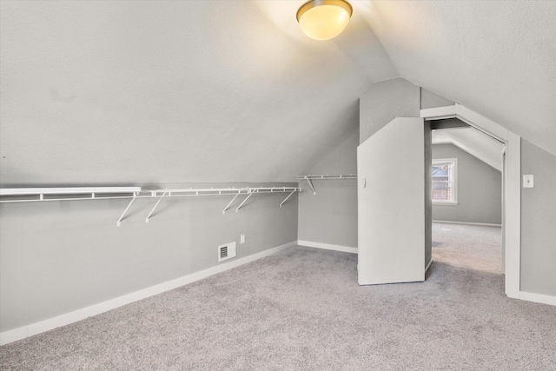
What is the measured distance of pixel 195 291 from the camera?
2723mm

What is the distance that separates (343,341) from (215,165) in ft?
6.23

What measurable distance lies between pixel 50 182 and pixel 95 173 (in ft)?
0.87

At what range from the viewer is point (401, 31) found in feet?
6.02

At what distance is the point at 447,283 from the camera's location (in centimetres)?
298

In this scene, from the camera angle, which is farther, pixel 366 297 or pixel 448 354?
pixel 366 297

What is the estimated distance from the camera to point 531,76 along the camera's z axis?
137 cm

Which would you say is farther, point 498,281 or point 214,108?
point 498,281

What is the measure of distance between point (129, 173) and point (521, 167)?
134 inches

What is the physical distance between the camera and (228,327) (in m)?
2.06

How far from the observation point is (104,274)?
2287mm

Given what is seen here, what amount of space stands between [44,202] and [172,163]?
0.91 meters

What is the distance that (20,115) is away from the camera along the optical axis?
1.49 m

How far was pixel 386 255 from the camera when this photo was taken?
3014 millimetres

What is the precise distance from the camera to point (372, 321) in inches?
84.9

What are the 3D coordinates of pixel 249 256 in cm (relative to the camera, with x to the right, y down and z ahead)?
(-36, 92, 373)

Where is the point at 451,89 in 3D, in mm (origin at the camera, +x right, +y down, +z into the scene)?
(1487, -827, 2477)

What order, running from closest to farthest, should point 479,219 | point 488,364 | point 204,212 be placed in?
point 488,364
point 204,212
point 479,219

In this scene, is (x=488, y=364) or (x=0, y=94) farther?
(x=488, y=364)

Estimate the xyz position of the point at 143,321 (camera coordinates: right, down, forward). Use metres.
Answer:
(-0.99, 1.00, 2.12)

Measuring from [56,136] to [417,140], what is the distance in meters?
3.05

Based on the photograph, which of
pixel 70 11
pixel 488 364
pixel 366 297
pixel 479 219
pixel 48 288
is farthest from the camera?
pixel 479 219

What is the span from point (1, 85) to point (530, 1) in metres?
2.13
